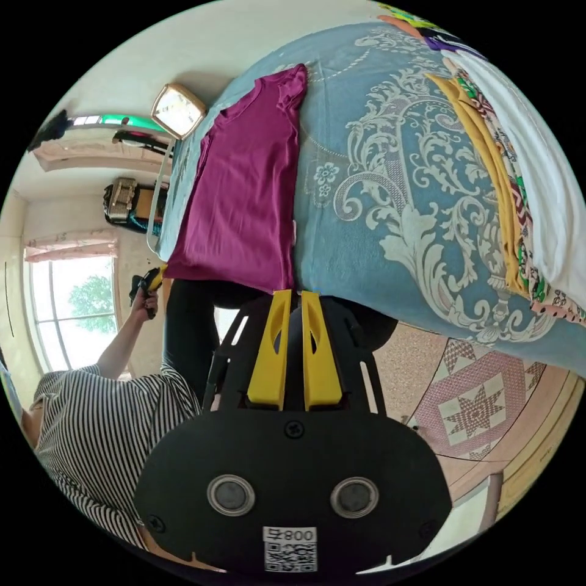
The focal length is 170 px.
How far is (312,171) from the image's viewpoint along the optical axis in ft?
0.769

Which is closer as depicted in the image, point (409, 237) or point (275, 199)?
point (409, 237)

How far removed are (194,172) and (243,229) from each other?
0.613m

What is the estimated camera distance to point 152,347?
108.45 inches

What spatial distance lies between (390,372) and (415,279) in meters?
0.741

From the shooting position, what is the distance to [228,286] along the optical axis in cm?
62.9

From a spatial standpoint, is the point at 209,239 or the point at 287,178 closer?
the point at 287,178

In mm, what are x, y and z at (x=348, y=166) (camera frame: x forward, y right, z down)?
(198, 77, -188)

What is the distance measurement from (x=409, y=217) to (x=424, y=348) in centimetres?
70.7

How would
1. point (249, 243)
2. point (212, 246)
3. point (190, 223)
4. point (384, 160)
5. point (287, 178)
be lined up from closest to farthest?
1. point (384, 160)
2. point (287, 178)
3. point (249, 243)
4. point (212, 246)
5. point (190, 223)

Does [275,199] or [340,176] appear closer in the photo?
[340,176]

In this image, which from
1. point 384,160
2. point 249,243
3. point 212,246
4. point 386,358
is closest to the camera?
point 384,160

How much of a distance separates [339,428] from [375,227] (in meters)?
0.205

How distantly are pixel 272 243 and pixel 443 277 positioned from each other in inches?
10.22

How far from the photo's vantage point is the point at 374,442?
0.128ft

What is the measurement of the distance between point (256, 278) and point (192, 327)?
327 mm

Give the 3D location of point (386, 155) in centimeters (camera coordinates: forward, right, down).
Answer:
(16.1, 12.2, -18.9)

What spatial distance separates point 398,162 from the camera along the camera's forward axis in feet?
0.502

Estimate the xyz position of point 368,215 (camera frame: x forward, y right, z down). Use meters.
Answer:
(0.187, 0.091, -0.101)

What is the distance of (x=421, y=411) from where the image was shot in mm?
592

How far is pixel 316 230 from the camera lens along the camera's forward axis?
0.774 feet

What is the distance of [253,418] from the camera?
0.153ft

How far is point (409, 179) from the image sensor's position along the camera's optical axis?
0.490 feet
